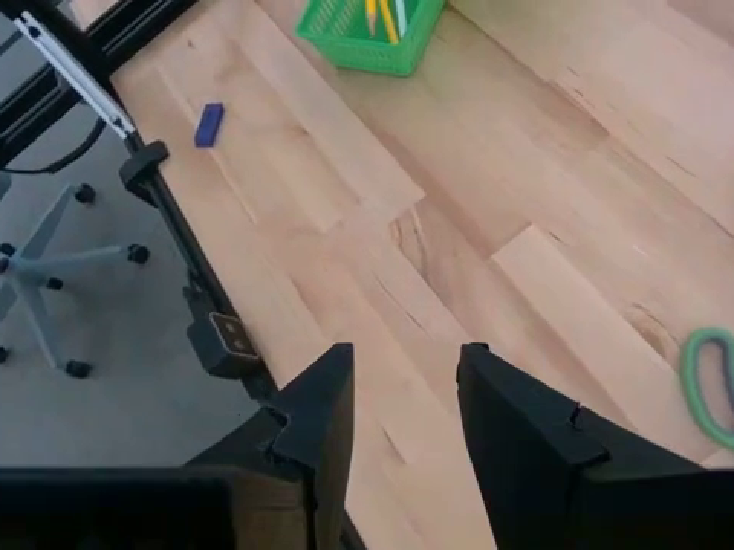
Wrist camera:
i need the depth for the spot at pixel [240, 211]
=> 48.0cm.
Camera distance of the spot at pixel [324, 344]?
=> 40.8cm.
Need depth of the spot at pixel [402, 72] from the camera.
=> 45.5cm.
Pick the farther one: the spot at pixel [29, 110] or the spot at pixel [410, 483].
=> The spot at pixel [29, 110].
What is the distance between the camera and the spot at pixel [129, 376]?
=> 147.7cm.
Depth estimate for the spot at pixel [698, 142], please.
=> 36.4cm.
